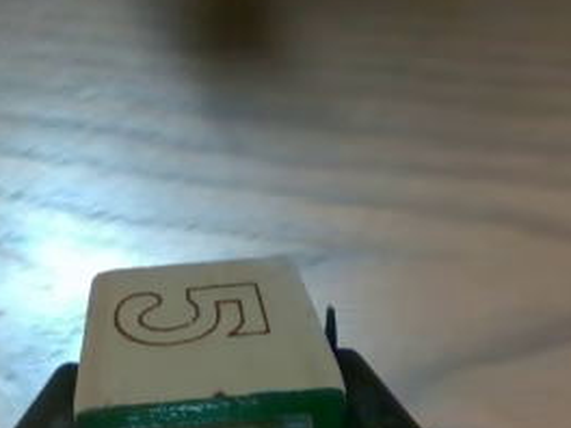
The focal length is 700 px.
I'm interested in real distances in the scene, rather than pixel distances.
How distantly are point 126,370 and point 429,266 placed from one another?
0.115 meters

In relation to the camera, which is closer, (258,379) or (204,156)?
(258,379)

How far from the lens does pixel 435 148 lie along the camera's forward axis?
0.172 m

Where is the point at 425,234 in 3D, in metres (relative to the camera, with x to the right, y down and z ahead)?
(0.033, 0.005, 0.179)

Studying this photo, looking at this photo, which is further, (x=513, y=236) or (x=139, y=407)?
(x=513, y=236)

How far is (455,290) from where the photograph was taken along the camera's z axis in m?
0.185

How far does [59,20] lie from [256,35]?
45mm

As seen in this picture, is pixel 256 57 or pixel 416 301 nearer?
pixel 256 57

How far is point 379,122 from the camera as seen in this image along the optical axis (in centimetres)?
16.8

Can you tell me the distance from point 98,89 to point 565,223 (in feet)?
0.387

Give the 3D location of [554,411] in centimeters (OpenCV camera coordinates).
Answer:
(7.0, 5.2, 20.0)

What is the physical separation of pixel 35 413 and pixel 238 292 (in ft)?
0.099

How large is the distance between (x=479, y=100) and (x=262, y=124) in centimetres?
5.1

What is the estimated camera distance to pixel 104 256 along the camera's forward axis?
17.2 cm

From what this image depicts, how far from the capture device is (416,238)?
0.588 feet

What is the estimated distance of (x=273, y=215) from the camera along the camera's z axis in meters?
0.173

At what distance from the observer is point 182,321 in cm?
8.9

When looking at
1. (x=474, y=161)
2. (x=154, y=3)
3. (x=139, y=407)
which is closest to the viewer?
(x=139, y=407)

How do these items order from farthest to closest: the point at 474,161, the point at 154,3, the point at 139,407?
the point at 474,161 > the point at 154,3 > the point at 139,407

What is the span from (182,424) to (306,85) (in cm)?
10.3

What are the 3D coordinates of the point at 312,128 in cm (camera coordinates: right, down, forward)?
(0.6, -2.0, 16.7)

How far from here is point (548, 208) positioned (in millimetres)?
181

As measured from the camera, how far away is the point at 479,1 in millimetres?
162
